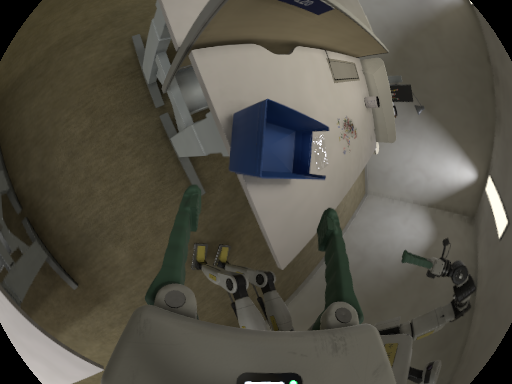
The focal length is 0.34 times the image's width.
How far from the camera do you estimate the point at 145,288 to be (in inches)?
37.15

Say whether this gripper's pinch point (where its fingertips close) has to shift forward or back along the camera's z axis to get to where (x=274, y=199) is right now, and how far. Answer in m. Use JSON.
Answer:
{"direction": "forward", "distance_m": 0.341}

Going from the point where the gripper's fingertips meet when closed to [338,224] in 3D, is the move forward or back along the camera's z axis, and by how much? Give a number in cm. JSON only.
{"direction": "back", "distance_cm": 2.5}

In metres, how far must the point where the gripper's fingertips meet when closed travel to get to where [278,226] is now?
0.391

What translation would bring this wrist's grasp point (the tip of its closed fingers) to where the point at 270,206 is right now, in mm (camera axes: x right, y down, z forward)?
(37, 24, 336)

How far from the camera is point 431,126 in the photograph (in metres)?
1.595

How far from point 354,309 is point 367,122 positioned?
1.306m

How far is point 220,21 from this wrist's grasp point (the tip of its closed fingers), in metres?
0.366

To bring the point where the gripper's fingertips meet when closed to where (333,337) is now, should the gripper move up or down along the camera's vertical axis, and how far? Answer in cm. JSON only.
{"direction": "down", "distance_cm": 3.3}

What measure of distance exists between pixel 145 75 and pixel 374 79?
1.541m

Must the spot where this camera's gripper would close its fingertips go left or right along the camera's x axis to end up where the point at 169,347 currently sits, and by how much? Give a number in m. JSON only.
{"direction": "left", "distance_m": 0.032}

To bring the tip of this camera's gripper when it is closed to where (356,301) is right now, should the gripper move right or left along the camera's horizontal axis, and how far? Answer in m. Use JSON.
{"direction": "right", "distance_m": 0.048}

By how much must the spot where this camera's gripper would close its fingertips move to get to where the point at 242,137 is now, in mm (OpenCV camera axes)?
(-34, -133, 175)

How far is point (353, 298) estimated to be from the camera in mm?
71

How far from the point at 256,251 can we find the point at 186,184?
899 millimetres

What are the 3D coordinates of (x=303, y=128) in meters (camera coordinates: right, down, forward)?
(0.141, -0.188, 0.477)

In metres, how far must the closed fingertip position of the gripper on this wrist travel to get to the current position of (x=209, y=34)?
0.389

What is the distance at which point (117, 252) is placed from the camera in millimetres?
811

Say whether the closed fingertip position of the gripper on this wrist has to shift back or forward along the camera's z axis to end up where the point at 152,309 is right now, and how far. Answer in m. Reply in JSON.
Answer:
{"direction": "back", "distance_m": 0.133}

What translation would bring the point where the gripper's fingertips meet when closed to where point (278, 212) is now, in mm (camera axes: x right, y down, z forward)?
(64, 46, 362)
